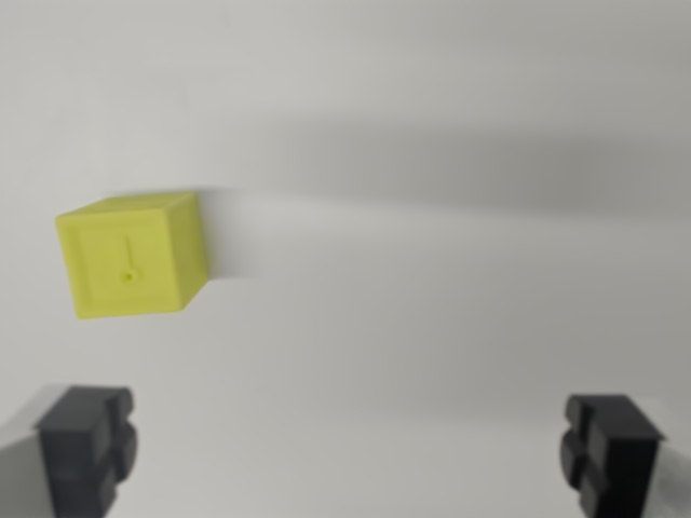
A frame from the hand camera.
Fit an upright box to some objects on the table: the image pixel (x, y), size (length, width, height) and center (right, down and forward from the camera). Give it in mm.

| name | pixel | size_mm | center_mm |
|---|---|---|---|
| yellow cube | [136, 255] | [57, 55, 53] | [-110, -6, 298] |

